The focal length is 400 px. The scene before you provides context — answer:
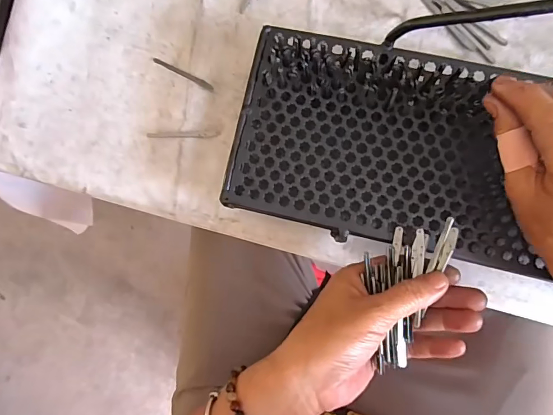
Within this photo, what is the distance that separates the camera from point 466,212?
292mm

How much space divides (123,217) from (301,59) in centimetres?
83.6

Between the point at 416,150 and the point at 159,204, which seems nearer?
the point at 416,150

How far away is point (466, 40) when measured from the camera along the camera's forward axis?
361mm

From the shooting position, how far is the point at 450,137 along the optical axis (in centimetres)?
29.6

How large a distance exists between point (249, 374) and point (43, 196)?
39.6 centimetres

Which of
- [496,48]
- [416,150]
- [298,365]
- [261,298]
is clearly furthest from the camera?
[261,298]

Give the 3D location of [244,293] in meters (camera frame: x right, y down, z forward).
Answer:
(-0.036, 0.095, 0.445)

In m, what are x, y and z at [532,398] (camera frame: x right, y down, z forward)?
(0.247, 0.184, 0.387)

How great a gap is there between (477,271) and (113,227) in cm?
90.4

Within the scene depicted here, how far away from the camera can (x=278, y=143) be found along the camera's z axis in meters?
0.307

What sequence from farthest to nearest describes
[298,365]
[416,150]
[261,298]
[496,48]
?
[261,298]
[496,48]
[416,150]
[298,365]

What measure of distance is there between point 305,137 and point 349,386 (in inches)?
6.95

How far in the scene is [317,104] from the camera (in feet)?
1.010

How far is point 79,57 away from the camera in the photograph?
1.309 ft

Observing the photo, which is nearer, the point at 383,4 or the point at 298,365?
the point at 298,365

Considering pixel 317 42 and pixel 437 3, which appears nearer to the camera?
pixel 317 42

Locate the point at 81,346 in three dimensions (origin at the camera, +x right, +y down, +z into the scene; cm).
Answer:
(-49.4, 35.1, 101.6)

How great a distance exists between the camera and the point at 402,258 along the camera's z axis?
28.6 cm

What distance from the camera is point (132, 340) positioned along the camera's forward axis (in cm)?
101.5

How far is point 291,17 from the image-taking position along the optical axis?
38.0 cm

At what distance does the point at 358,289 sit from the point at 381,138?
11.4cm

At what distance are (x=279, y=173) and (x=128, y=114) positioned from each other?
0.180 meters
